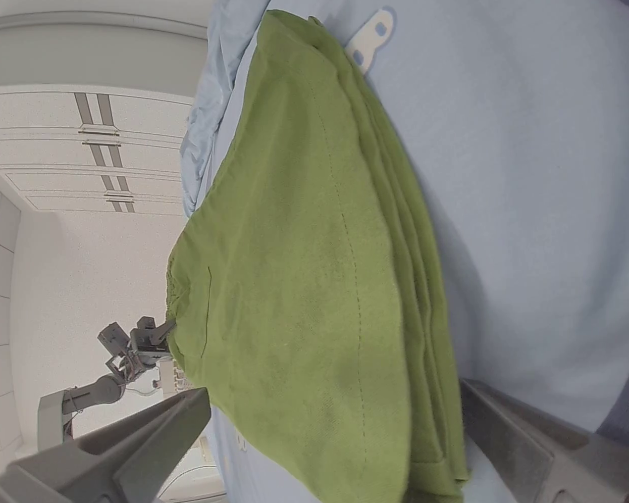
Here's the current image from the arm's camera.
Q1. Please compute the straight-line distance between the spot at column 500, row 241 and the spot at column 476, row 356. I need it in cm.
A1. 3.2 centimeters

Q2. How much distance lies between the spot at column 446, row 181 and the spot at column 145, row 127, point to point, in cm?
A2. 164.8 centimeters

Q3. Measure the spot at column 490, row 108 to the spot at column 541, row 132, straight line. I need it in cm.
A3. 1.8 centimeters

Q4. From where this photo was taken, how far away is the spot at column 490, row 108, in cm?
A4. 6.1 centimeters

